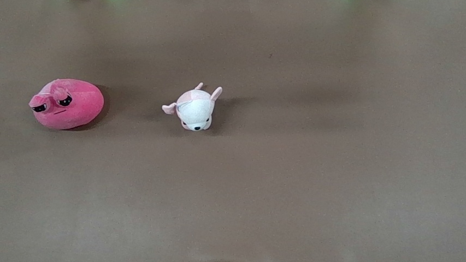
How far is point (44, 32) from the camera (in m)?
1.24
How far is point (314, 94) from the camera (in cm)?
114.6
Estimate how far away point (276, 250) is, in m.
0.98
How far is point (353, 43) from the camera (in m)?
1.21
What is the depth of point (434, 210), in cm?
101.5
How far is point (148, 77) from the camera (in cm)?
117.7
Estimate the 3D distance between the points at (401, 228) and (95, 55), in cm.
107.8
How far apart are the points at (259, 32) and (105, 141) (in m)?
0.62
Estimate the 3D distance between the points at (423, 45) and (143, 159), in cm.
98.2
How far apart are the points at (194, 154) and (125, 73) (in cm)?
35.9
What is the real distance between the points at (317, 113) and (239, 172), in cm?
30.6
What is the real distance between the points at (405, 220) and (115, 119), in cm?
90.1
